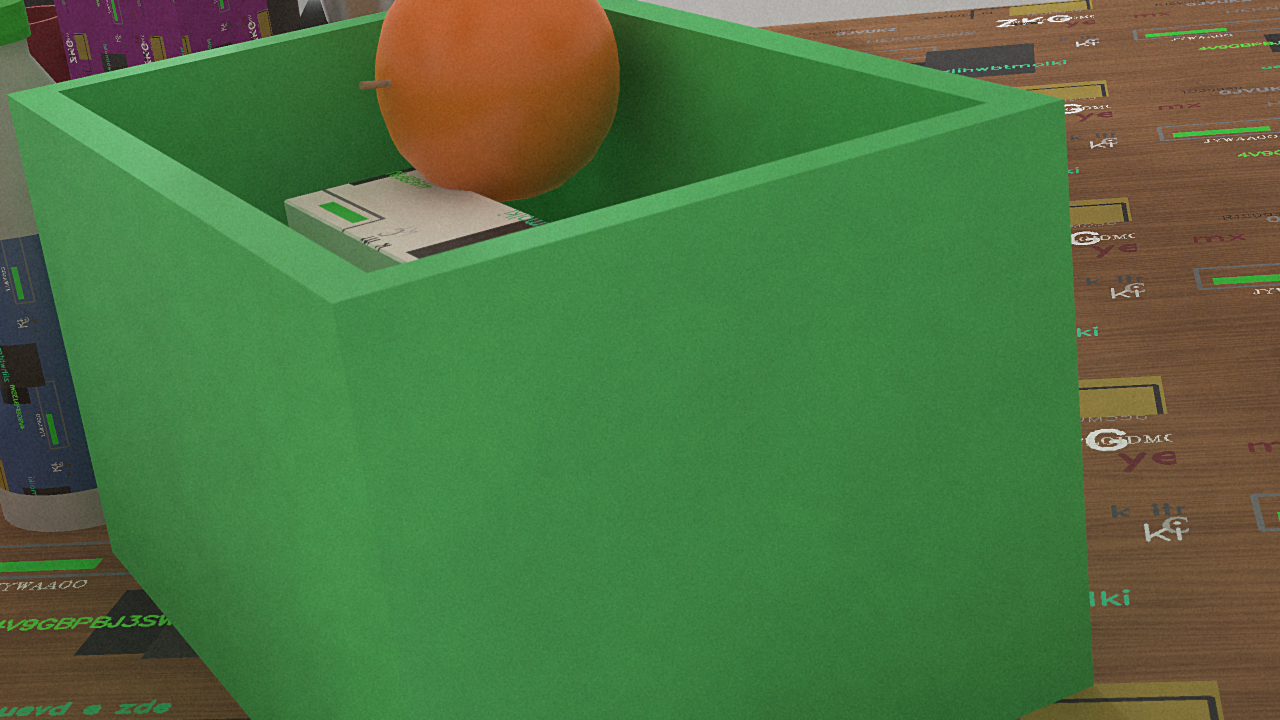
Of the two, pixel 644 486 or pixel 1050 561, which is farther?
pixel 1050 561

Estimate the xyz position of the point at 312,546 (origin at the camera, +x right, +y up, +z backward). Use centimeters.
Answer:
(-8.1, -4.6, -51.9)

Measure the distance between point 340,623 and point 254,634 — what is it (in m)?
0.093

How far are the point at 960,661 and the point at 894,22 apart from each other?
0.914 metres

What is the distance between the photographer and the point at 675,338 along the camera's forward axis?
49.6 cm

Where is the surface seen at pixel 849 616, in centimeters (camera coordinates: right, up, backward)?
(5.4, -6.6, -54.4)

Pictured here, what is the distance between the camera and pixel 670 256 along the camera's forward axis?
1.605 feet

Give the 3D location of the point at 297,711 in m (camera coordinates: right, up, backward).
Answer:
(-0.094, -0.097, -0.580)

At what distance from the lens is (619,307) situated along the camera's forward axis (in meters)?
0.486

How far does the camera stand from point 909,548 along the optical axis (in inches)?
21.57

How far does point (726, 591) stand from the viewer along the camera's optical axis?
522mm

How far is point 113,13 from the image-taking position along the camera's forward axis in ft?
3.615

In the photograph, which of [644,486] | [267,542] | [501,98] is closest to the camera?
[644,486]

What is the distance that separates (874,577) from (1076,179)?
0.541m

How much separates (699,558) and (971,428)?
8.4 centimetres

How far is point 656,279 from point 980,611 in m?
0.145

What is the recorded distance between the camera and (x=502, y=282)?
47.0cm

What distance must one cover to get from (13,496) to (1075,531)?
0.412m

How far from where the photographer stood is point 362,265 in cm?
64.9

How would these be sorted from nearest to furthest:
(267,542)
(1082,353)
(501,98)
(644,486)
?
(644,486) < (267,542) < (501,98) < (1082,353)

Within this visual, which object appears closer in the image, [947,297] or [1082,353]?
[947,297]

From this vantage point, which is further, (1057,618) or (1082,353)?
(1082,353)

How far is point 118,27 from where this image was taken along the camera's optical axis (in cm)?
110.3
